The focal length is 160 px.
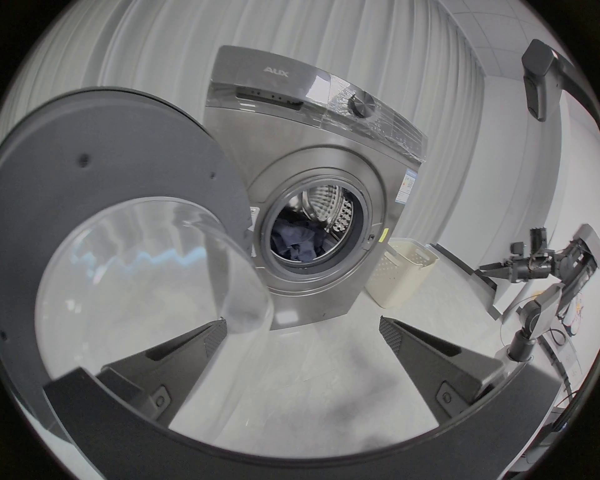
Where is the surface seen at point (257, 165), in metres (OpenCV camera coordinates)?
(-0.079, -0.142, 0.290)

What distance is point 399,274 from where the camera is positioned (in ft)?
2.464

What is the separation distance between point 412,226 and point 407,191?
1.381m

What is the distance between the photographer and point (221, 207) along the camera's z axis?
19.4cm

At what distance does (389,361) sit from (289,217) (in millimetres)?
797

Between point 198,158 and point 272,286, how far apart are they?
0.415 meters

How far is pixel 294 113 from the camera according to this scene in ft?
0.824

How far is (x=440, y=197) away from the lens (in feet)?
4.881

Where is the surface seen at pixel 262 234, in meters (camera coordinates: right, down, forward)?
(-0.088, -0.012, 0.377)

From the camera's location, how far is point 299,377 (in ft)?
1.586

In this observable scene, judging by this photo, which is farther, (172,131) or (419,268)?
(419,268)

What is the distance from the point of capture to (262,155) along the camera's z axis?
0.281 metres

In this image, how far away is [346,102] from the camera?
0.850 feet

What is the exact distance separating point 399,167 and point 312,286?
0.462 metres

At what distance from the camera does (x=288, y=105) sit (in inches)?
9.50

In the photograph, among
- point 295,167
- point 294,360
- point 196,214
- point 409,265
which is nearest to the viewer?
point 196,214

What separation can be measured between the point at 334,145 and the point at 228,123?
0.213m

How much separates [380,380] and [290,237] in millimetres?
700

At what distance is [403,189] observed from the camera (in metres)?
0.444

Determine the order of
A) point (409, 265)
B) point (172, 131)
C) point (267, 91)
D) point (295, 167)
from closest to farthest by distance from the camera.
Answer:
point (172, 131)
point (267, 91)
point (295, 167)
point (409, 265)

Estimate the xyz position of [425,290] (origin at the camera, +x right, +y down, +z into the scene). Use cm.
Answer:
(102.9, 41.7, 108.6)

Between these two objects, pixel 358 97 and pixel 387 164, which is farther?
pixel 387 164

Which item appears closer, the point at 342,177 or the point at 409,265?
the point at 342,177
